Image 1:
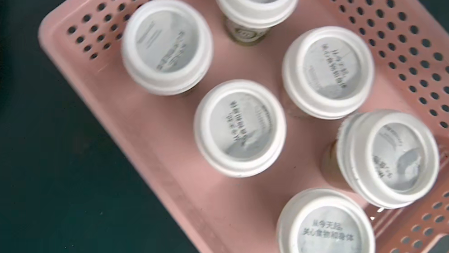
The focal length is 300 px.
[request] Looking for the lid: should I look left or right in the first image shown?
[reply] right
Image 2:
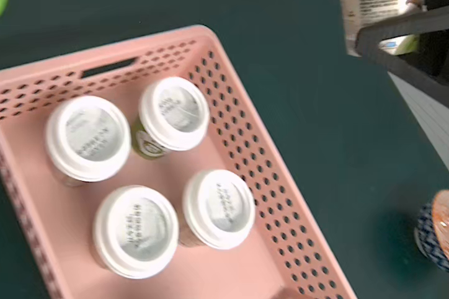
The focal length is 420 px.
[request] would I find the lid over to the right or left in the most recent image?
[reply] left
